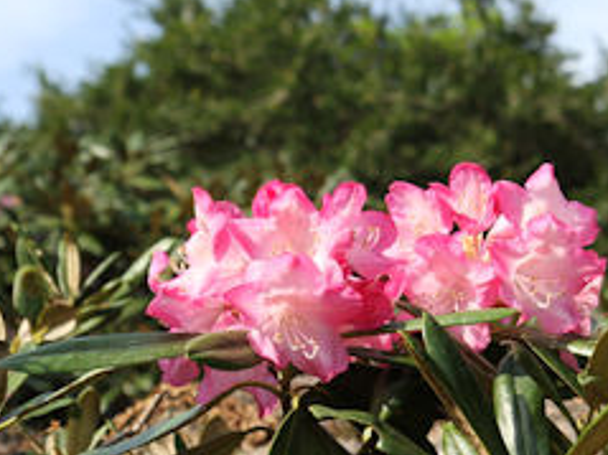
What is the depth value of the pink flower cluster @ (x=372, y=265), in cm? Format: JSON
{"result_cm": 99.2}

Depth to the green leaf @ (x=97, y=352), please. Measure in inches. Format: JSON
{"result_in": 37.6}

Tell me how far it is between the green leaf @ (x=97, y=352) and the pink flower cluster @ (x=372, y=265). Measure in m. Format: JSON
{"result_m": 0.150}

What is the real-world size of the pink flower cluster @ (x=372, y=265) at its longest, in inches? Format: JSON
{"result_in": 9.4}

